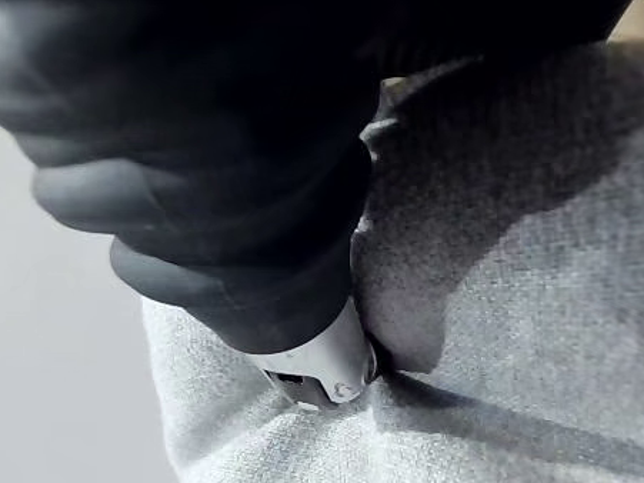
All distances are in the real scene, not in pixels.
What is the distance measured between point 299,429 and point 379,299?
0.043 meters

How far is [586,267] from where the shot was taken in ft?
0.221

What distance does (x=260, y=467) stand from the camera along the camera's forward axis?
0.100m

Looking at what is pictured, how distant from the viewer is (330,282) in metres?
0.073

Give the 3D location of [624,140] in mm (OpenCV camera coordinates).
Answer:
(47, -16, 65)

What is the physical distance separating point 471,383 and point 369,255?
33mm

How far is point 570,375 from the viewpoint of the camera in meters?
0.071

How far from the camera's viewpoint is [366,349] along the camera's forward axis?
9.3 cm

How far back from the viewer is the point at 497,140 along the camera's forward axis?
0.243 feet

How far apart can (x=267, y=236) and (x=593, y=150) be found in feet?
0.174

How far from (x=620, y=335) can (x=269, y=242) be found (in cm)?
5.9

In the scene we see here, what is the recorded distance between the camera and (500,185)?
0.074m

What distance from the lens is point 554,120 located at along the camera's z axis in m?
0.070

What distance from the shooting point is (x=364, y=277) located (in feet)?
0.280

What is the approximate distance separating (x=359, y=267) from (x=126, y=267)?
4.1 cm

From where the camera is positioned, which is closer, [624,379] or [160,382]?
[624,379]

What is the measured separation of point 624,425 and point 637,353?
0.015m

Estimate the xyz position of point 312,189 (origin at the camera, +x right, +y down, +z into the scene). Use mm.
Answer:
(-1, -7, 64)

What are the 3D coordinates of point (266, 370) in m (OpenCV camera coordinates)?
(-0.012, 0.028, 0.091)

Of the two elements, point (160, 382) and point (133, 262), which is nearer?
point (133, 262)

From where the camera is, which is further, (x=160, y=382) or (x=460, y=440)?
(x=160, y=382)
